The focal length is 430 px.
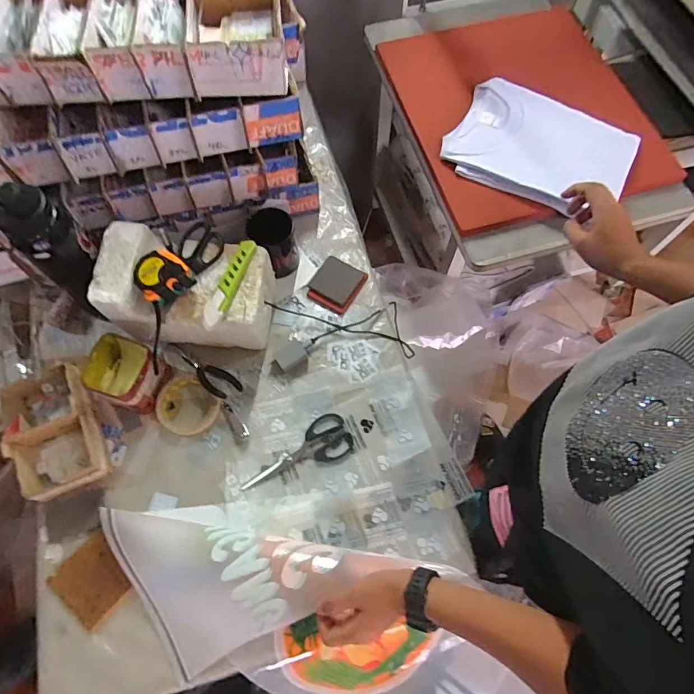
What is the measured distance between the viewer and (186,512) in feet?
2.110

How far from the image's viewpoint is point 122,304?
61.4cm

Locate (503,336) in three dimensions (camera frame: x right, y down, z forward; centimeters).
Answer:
(54.4, -3.8, 151.5)

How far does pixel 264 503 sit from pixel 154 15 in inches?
28.02

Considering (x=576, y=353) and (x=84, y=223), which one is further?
(x=576, y=353)

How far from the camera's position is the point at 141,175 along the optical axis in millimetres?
695

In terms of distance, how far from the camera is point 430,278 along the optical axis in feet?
3.564

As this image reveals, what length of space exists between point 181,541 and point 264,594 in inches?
5.63

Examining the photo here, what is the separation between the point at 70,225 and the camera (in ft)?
1.985

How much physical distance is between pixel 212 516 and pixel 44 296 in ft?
1.628

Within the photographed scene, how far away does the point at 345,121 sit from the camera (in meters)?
1.410

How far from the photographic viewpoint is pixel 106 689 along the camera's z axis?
1.820 ft

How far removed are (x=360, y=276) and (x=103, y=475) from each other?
0.520 metres

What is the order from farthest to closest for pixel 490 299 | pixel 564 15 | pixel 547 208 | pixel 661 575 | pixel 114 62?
pixel 490 299, pixel 564 15, pixel 547 208, pixel 114 62, pixel 661 575

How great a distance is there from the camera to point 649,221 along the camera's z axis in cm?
71.0

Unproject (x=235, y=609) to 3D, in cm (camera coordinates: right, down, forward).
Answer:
(-14.3, 33.6, 55.7)

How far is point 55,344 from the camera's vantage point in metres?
0.730

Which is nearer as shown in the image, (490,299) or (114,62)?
(114,62)

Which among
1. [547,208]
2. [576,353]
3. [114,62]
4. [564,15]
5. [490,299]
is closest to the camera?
[114,62]

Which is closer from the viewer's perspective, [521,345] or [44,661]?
[44,661]

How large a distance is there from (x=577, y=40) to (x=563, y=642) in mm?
1070

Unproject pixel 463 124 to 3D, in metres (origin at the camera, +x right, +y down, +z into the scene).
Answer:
(0.197, -0.376, 0.735)

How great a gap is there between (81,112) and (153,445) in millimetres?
543
